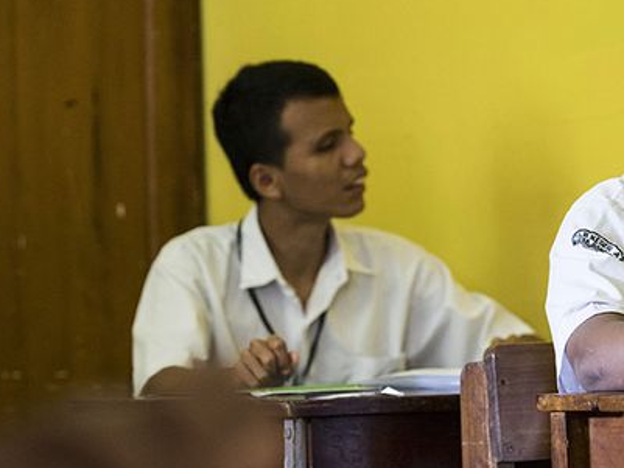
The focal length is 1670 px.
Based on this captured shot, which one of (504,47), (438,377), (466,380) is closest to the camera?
(466,380)

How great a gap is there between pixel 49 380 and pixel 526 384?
90.7 inches

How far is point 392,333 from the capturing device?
3.55 meters

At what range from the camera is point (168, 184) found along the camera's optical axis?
14.4 ft

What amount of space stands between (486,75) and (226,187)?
104 cm

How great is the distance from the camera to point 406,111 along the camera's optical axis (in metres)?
3.80

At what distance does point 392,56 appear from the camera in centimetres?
382

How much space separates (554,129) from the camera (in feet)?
10.8

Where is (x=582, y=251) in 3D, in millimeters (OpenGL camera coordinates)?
(357, -22, -2188)

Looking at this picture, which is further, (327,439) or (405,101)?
(405,101)

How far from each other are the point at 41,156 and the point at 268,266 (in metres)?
1.03

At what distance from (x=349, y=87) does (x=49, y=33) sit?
2.73 ft

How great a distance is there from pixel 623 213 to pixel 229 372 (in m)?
1.90

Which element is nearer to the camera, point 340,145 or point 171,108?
point 340,145

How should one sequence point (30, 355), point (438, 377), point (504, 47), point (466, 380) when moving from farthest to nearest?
point (30, 355)
point (504, 47)
point (438, 377)
point (466, 380)

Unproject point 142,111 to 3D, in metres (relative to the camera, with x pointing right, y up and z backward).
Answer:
(-0.44, 0.32, -4.39)

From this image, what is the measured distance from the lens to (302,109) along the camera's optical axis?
3681 mm

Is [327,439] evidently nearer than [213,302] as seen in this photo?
Yes

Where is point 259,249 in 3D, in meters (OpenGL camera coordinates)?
(-0.11, -0.03, -3.52)

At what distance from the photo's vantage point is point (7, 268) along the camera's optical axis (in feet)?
13.8

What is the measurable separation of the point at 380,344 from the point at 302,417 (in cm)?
104

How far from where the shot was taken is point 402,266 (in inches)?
141

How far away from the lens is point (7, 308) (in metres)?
4.19
